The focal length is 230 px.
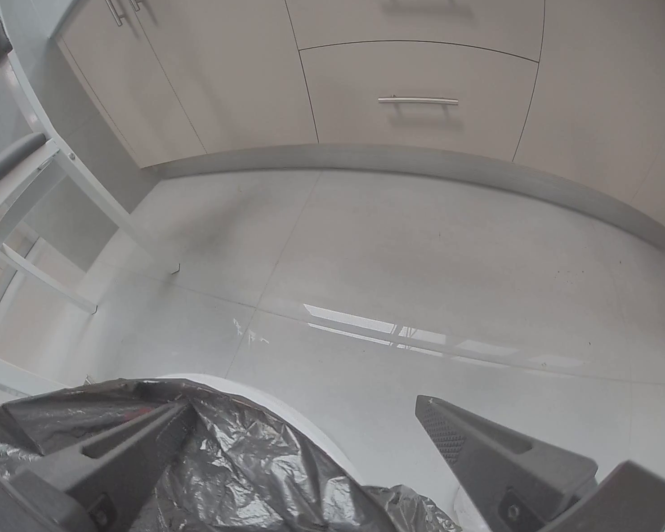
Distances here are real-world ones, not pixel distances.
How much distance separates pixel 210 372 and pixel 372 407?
0.285m

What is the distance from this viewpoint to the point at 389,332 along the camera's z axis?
37.2 cm

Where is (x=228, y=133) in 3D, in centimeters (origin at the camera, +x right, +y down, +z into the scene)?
(-27.9, -37.8, 56.5)

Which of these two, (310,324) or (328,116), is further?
(328,116)

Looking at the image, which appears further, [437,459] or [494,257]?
[494,257]

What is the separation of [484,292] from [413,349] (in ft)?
0.574

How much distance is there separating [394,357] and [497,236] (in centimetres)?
35.2

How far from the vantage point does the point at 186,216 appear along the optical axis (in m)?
0.644

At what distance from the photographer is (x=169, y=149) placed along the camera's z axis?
0.634 meters

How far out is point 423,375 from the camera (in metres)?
0.325

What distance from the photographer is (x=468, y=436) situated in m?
0.059

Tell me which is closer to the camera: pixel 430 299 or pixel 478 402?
pixel 478 402

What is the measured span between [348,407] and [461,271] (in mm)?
317

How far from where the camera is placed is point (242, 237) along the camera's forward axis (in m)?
0.548

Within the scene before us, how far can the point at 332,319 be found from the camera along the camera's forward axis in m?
0.398

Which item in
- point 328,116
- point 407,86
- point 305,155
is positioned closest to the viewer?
point 407,86

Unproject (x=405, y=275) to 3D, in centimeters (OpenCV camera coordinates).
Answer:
(13.7, 1.7, 43.1)

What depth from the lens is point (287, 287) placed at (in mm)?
448

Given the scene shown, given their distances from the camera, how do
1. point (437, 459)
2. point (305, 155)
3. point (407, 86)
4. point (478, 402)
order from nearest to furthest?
point (437, 459)
point (478, 402)
point (407, 86)
point (305, 155)

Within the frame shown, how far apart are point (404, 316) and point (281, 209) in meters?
0.399

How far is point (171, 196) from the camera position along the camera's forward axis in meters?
0.744

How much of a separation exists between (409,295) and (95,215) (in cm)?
105.2

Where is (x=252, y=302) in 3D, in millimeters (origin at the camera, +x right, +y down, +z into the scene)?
(-157, 72, 436)
